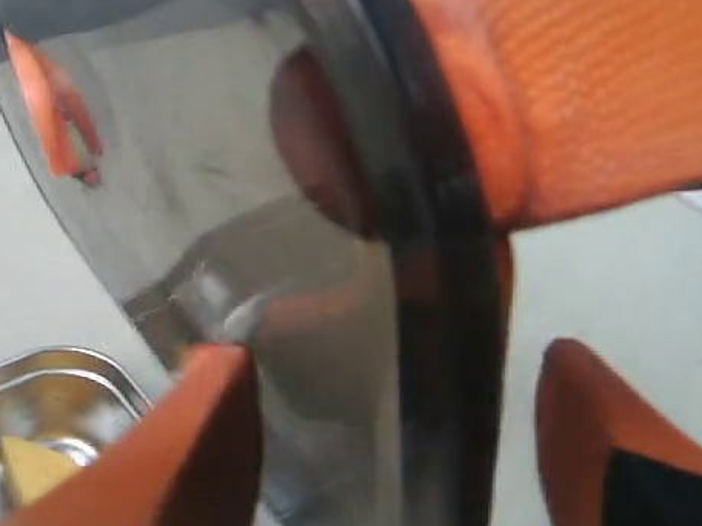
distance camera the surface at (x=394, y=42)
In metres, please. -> 0.064 metres
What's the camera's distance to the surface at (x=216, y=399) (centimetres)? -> 9.8 centimetres
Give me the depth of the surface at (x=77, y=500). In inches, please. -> 3.1 inches
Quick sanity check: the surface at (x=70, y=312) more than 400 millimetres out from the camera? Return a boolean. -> true
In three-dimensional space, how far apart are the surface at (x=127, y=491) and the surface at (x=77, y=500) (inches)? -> 0.2 inches
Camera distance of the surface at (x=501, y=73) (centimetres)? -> 6.9 centimetres
